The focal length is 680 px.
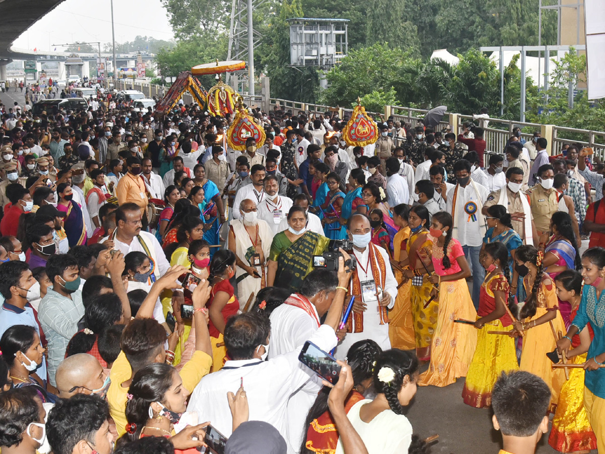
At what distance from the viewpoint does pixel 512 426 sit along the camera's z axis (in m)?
2.99

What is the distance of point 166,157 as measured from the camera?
12.7 meters

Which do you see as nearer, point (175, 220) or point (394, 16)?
point (175, 220)

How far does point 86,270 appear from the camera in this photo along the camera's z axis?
5.65 meters

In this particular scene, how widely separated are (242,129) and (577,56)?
44.3 ft

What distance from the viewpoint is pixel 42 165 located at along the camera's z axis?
9.66 meters

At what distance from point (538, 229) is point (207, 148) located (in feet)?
21.9

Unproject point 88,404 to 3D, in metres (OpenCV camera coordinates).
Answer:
(-0.97, 0.81, 3.08)

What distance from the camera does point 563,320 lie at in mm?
5656

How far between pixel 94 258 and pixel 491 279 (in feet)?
10.9

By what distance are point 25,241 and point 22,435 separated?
3.95m

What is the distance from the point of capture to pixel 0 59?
2731 inches

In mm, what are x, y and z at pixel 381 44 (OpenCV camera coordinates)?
(5683, -13162, 48719)

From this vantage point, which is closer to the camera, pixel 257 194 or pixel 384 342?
pixel 384 342

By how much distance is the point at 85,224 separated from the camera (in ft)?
27.7

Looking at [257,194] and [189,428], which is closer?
[189,428]

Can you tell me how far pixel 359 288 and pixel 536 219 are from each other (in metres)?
3.38

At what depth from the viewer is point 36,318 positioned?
5270mm

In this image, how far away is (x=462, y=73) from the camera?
2498cm

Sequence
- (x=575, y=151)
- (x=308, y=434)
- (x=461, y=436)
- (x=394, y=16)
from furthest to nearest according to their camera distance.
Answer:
(x=394, y=16) → (x=575, y=151) → (x=461, y=436) → (x=308, y=434)

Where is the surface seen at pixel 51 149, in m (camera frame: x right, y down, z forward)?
(-5.58, -1.73, 15.01)

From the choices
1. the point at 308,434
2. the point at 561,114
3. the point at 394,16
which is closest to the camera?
the point at 308,434

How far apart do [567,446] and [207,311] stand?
2.86 metres
